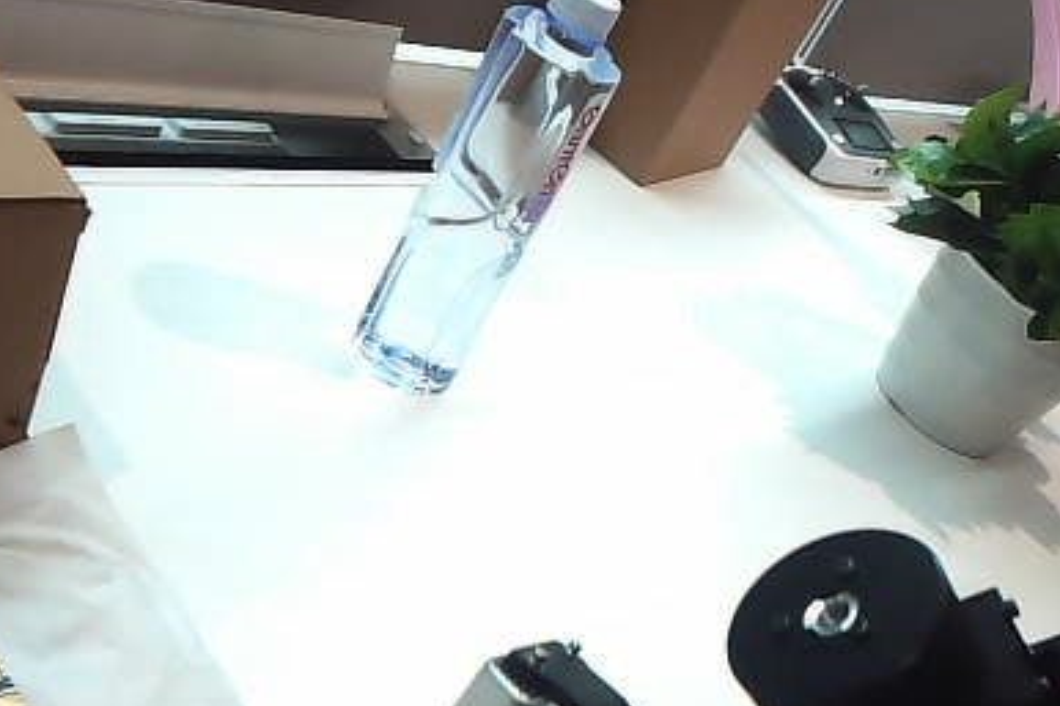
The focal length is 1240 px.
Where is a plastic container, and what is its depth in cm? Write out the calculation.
Pixel: (545, 83)
Edge pixels: (439, 155), (547, 209)
Apparent span = sqrt((547 - 439)^2 + (209 - 155)^2) = 121 px
True span: about 5.9 cm
Depth = focal length * true span / apparent span = 1240 * 5.9 / 121 = 60.5 cm
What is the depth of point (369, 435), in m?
0.64
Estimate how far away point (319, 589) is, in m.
0.55
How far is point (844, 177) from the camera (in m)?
1.29
